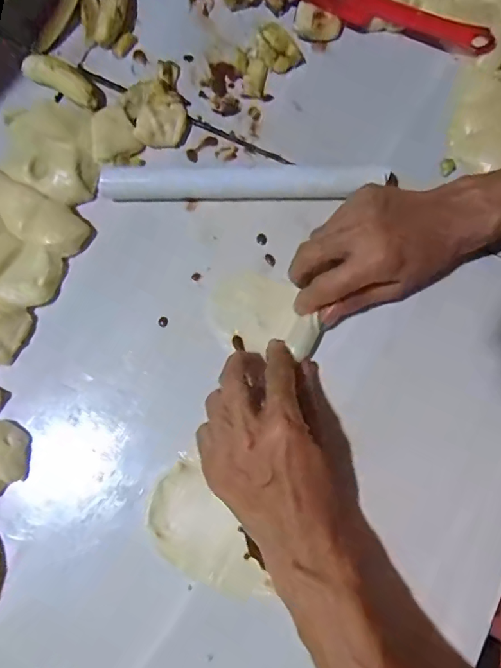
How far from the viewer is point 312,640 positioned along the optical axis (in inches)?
10.33

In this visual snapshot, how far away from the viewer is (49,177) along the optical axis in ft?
1.237

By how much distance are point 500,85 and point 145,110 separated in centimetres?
30.4

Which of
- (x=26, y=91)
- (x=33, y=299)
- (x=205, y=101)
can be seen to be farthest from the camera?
(x=26, y=91)

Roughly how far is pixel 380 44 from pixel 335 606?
445mm

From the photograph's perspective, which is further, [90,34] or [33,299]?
[90,34]

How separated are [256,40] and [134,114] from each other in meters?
0.126

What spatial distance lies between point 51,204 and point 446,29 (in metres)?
0.372

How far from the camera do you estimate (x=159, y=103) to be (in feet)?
1.271

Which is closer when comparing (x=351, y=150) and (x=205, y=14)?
(x=351, y=150)

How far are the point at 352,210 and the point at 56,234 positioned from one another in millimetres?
232

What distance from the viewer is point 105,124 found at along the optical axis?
385 mm

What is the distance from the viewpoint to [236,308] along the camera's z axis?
0.371 metres

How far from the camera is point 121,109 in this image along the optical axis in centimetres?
39.2

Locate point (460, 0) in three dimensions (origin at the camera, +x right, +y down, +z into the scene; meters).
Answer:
(0.192, -0.304, 0.411)

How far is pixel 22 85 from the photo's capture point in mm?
443

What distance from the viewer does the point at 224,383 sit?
1.015ft

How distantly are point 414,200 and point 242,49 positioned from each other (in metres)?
0.217

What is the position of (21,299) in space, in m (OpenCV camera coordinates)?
(-0.184, -0.028, 0.363)

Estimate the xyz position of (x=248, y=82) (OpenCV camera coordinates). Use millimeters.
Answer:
(-2, -222, 399)

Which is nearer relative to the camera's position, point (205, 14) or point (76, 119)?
point (76, 119)

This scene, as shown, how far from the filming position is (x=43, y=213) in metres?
0.373

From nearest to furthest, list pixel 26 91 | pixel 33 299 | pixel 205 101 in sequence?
pixel 33 299 < pixel 205 101 < pixel 26 91
